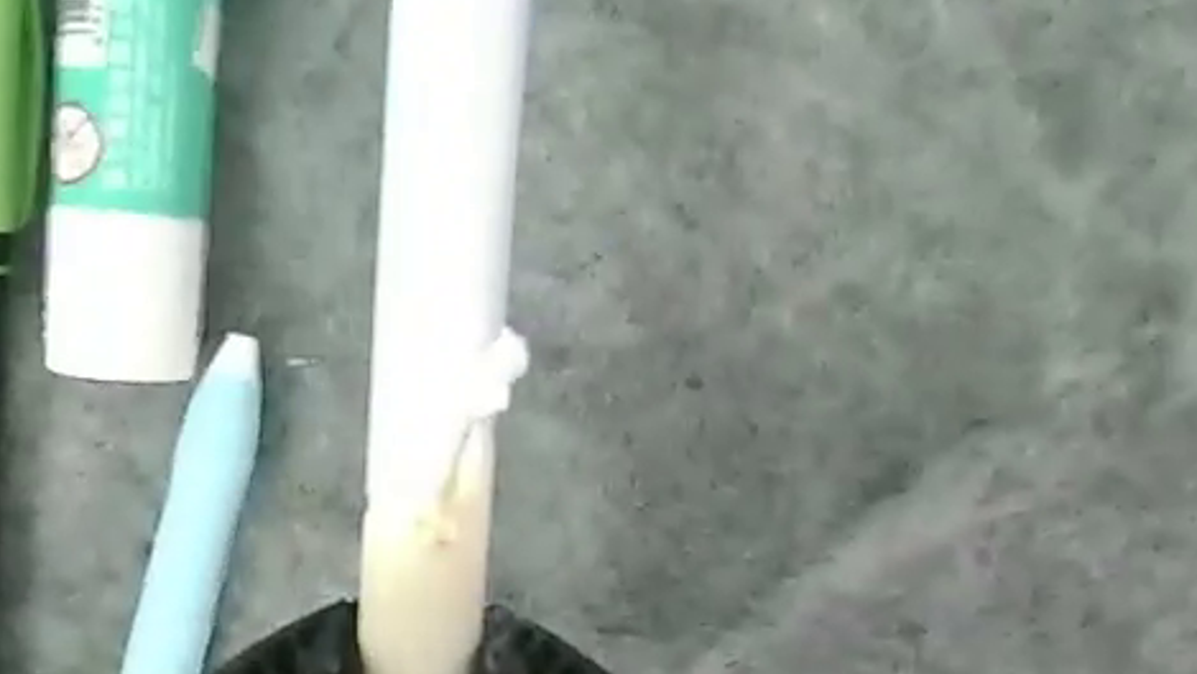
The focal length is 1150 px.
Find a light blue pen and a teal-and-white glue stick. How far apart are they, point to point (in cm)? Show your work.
Light blue pen: pixel (210, 473), depth ≈ 17.0 cm
Teal-and-white glue stick: pixel (136, 19), depth ≈ 15.4 cm
Gap across the image ≈ 6.1 cm
Depth gap = 17.0 - 15.4 = 1.6 cm
Total distance = sqrt(gap across the image^2 + depth gap^2) = sqrt(6.1^2 + 1.6^2) = 6.3 cm
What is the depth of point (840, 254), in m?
0.172
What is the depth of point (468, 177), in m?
0.116
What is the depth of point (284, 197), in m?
0.168
